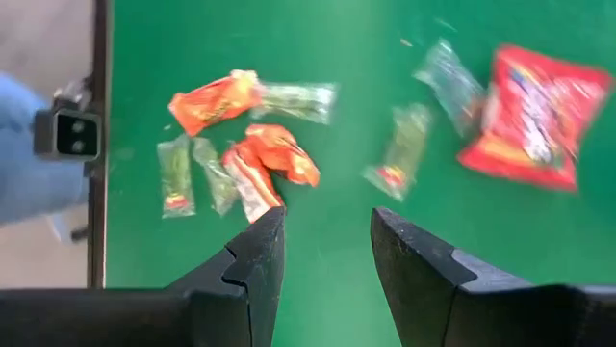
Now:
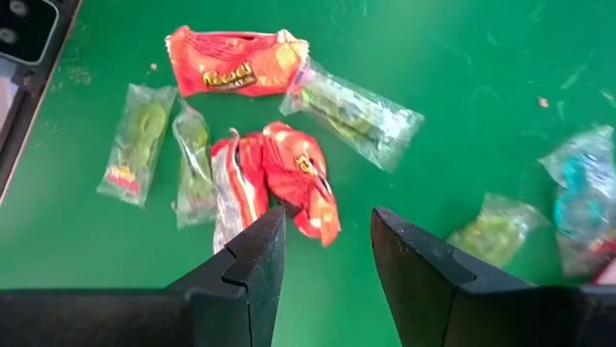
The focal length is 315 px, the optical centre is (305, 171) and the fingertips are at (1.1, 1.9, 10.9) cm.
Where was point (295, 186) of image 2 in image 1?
[280, 157]
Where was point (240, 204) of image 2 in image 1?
[251, 182]
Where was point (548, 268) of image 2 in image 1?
[451, 139]
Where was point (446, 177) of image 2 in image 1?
[367, 111]
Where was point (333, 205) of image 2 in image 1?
[307, 158]
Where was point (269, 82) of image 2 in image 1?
[240, 103]
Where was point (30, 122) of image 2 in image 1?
[104, 196]
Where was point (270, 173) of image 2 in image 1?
[262, 156]
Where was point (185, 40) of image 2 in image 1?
[180, 102]
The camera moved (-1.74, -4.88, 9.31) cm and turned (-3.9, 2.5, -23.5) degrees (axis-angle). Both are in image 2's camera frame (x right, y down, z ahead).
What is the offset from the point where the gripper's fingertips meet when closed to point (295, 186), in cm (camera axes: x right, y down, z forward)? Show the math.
In image 1: (280, 157)
Lens distortion: small
Without the rotation = (280, 157) rotated by (3.9, -2.5, 23.5) degrees = (278, 124)
Parallax in y = 124 - 186 = -62 px
Pixels from centre = 124 - 171 = -47 px
Depth = (focal length × move down - pixels from centre × move ahead) / parallax = (315 × (-4.88) - (-47) × 9.31) / (-62) = (-1537.2 - (-437.57)) / (-62) = -1099.63 / (-62) = 17.7 cm
Right of the camera = (x - centre x) × depth / focal length = (295 - 305) × 17.7 / 315 = -0.6 cm
Down from the camera = (y - centre y) × depth / focal length = (186 - 171) × 17.7 / 315 = 0.8 cm
From the fingertips = (right, down, depth) - fingertips = (-0.6, 0.8, 17.7) - (1.1, 1.9, 10.9) = (-1.7, -1.1, 6.8) cm
Between the fingers? no
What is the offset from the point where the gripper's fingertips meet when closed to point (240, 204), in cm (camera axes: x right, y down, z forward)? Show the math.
In image 1: (251, 182)
Lens distortion: small
Without the rotation = (251, 182) rotated by (3.9, -2.5, 23.5) degrees = (241, 136)
Parallax in y = 136 - 204 = -68 px
Pixels from centre = 136 - 171 = -35 px
Depth = (focal length × move down - pixels from centre × move ahead) / parallax = (315 × (-4.88) - (-35) × 9.31) / (-68) = (-1537.2 - (-325.85)) / (-68) = -1211.35 / (-68) = 17.8 cm
Right of the camera = (x - centre x) × depth / focal length = (240 - 305) × 17.8 / 315 = -3.7 cm
Down from the camera = (y - centre y) × depth / focal length = (204 - 171) × 17.8 / 315 = 1.9 cm
From the fingertips = (right, down, depth) - fingertips = (-3.7, 1.9, 17.8) - (1.1, 1.9, 10.9) = (-4.8, 0.0, 6.9) cm
Between the fingers? no
